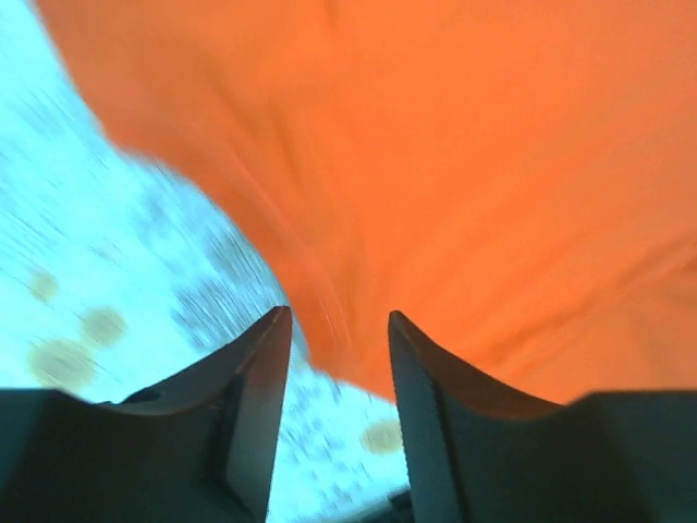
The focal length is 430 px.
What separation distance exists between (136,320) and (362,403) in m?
0.15

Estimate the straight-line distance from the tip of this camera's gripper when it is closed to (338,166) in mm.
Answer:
102

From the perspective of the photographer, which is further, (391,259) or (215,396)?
(391,259)

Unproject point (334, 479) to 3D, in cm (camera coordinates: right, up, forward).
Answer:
(-0.4, -16.2, 32.2)

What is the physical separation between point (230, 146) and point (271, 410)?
0.14 m

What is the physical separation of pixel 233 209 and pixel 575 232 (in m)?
0.20

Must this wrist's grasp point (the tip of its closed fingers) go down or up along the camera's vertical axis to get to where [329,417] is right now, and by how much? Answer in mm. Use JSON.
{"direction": "down", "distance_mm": 88}

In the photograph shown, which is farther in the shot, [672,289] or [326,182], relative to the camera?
[672,289]

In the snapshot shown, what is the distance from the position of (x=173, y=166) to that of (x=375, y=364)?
0.557 ft

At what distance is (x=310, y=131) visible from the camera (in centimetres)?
21.6

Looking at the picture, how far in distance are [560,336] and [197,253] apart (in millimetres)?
237

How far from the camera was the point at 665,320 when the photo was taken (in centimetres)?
28.6

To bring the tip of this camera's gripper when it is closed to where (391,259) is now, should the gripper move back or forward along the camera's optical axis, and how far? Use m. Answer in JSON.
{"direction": "forward", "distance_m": 0.098}

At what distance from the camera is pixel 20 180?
0.705ft

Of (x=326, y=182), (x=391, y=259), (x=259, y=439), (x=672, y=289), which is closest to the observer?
(x=259, y=439)

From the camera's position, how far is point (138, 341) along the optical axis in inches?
10.18

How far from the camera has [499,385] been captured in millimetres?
82

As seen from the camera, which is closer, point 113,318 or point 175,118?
point 175,118

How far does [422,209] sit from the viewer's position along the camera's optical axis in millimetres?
238

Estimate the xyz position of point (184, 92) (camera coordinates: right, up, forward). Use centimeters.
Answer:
(-7.4, 8.3, 20.2)

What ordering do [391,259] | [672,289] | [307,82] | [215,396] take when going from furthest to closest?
[672,289]
[391,259]
[307,82]
[215,396]

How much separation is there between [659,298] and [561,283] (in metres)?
0.07

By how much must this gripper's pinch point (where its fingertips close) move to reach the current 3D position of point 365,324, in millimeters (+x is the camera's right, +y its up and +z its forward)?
(17, -18, 112)

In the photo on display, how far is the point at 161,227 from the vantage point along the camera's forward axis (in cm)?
23.1

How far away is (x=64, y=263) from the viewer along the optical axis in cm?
23.5

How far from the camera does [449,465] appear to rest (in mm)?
66

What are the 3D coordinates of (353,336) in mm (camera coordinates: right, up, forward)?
(8, -44, 265)
